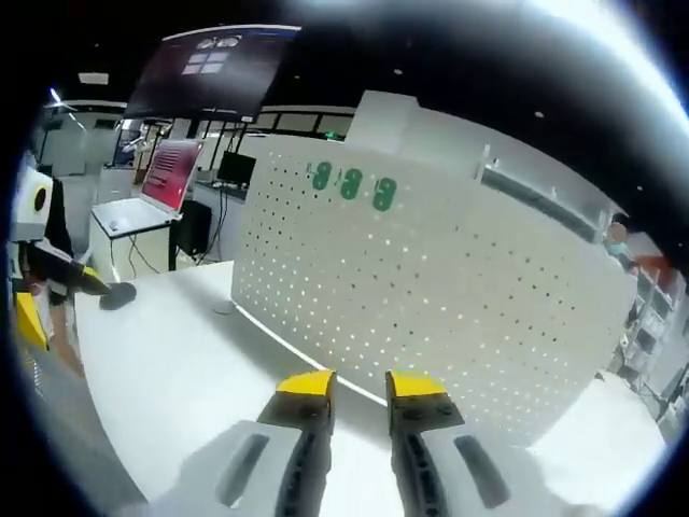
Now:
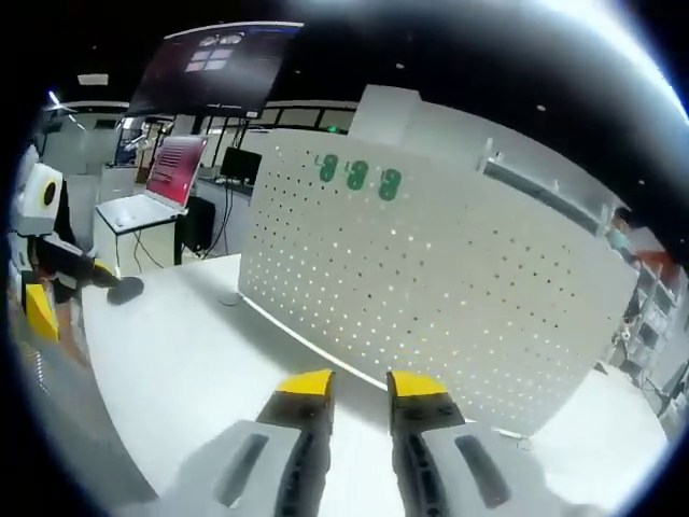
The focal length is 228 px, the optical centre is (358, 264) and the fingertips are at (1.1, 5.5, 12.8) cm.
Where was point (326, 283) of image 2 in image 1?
[319, 294]
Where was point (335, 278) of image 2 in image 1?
[327, 289]
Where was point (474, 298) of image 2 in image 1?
[471, 312]
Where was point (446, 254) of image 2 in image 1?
[441, 266]
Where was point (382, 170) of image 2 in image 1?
[377, 179]
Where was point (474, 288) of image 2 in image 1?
[471, 301]
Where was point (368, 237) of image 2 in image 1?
[362, 247]
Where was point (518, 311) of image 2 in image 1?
[516, 325]
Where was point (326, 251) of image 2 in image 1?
[319, 261]
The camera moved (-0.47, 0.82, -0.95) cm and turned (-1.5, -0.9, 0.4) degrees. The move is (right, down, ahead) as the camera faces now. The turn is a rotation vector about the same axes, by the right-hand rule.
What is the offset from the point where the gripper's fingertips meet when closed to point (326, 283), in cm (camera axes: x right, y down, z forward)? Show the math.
Match in image 1: (319, 294)
Lens distortion: small
Without the rotation = (319, 294) rotated by (1.5, 0.9, -0.4) degrees = (323, 288)
Parallax in y = 288 - 283 = 5 px, too small to triangulate
Depth ≈ 36.6 cm
Right of the camera = (x - centre x) * depth / focal length = (326 - 358) * 36.6 / 228 = -5.1 cm
Down from the camera = (y - centre y) * depth / focal length = (283 - 264) * 36.6 / 228 = 3.0 cm
From the fingertips = (right, down, depth) - fingertips = (-5.1, 3.0, 36.6) - (1.1, 5.5, 12.8) = (-6.2, -2.5, 23.8) cm
Between the fingers? no
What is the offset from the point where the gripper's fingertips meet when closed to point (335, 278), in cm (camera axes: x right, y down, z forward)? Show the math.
Match in image 1: (327, 289)
Lens distortion: small
Without the rotation = (327, 289) rotated by (1.5, 0.9, -0.4) degrees = (331, 283)
Parallax in y = 283 - 278 = 5 px, too small to triangulate
Depth ≈ 35.8 cm
Right of the camera = (x - centre x) * depth / focal length = (335 - 358) * 35.8 / 228 = -3.6 cm
Down from the camera = (y - centre y) * depth / focal length = (278 - 264) * 35.8 / 228 = 2.2 cm
From the fingertips = (right, down, depth) - fingertips = (-3.6, 2.2, 35.8) - (1.1, 5.5, 12.8) = (-4.7, -3.3, 23.0) cm
Between the fingers? no
